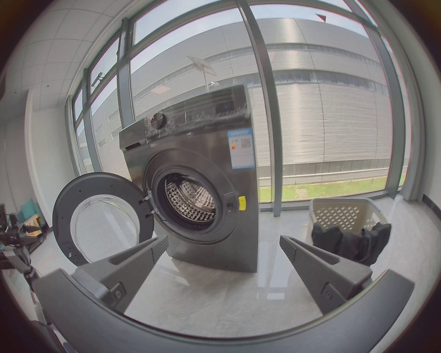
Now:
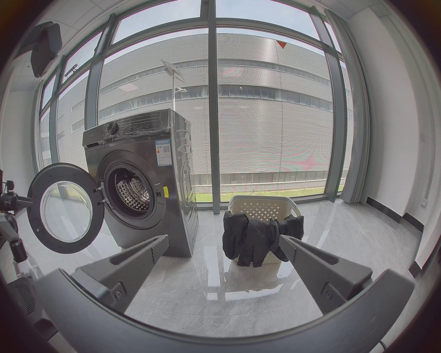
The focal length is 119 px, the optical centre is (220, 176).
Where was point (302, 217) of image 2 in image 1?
[389, 225]
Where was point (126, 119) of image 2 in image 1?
[178, 105]
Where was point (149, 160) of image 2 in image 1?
[217, 160]
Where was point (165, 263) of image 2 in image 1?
[225, 279]
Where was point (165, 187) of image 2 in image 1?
[241, 198]
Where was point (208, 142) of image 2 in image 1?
[266, 133]
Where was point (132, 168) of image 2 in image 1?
[190, 172]
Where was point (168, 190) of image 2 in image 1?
[246, 201]
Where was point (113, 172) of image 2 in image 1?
[163, 178]
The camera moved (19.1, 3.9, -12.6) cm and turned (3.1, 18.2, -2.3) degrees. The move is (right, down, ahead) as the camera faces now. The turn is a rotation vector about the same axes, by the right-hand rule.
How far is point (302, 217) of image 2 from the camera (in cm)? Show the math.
Same point in image 1: (389, 225)
Lens distortion: too large to triangulate
Depth by eye ≈ 47.6 cm
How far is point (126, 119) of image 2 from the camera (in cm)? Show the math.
Same point in image 1: (178, 105)
Lens distortion: too large to triangulate
Depth by eye ≈ 41.2 cm
